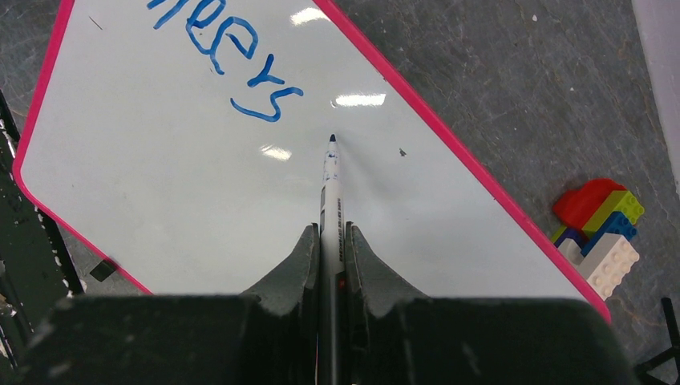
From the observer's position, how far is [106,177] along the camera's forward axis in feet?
0.810

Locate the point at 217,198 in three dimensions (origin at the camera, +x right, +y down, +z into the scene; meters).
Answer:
(-0.079, 0.003, 0.227)

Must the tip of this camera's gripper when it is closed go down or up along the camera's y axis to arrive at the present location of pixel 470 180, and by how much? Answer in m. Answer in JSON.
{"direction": "up", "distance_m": 0.024}

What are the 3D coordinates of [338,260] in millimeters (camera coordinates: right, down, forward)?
(0, 23, 120)

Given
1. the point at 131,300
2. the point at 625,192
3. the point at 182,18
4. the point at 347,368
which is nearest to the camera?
the point at 131,300

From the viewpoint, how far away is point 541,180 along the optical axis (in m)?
0.417

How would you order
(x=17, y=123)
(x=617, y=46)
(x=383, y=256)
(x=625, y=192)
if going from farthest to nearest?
(x=617, y=46), (x=625, y=192), (x=17, y=123), (x=383, y=256)

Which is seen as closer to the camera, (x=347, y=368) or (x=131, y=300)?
(x=131, y=300)

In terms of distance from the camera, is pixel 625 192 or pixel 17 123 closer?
pixel 17 123

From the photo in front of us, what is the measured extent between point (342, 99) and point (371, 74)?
0.063 feet

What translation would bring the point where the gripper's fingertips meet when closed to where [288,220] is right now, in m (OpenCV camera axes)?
(-0.030, 0.000, 0.070)

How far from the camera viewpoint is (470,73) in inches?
15.50

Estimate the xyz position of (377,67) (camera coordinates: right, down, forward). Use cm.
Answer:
(1.8, -5.9, 16.3)

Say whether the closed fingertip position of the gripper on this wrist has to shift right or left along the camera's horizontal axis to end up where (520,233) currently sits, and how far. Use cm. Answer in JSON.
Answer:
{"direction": "right", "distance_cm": 9.8}

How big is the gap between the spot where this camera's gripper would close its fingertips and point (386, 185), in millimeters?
54

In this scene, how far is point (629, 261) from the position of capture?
0.351 m

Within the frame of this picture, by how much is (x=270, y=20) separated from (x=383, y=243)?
5.31 inches

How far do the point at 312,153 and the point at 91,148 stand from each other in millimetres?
164

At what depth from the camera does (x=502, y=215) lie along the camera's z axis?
18.0 cm

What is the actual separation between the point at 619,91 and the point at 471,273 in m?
0.410

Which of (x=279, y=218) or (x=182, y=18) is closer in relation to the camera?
(x=182, y=18)

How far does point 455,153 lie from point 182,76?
153 mm

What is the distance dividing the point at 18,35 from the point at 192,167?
0.766 ft

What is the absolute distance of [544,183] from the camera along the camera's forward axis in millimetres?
418

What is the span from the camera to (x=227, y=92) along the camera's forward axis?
0.189 meters

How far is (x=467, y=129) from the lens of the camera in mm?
394

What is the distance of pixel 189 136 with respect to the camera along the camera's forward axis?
210 millimetres
